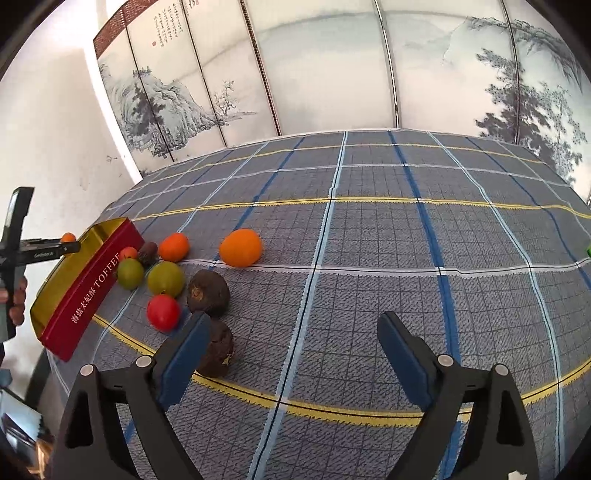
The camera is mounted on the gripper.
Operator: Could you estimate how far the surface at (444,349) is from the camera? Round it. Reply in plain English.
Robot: In this image, the depth of the surface at (444,349) is roughly 0.11 m.
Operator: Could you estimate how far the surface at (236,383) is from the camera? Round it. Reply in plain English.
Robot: In this image, the depth of the surface at (236,383) is roughly 0.13 m.
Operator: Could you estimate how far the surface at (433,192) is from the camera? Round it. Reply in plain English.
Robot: In this image, the depth of the surface at (433,192) is roughly 0.23 m.
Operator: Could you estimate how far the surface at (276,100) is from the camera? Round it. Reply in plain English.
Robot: In this image, the depth of the surface at (276,100) is roughly 0.78 m.
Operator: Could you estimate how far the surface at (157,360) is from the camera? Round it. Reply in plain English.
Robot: In this image, the depth of the surface at (157,360) is roughly 0.06 m.
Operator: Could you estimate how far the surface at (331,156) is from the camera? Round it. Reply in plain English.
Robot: In this image, the depth of the surface at (331,156) is roughly 0.37 m.
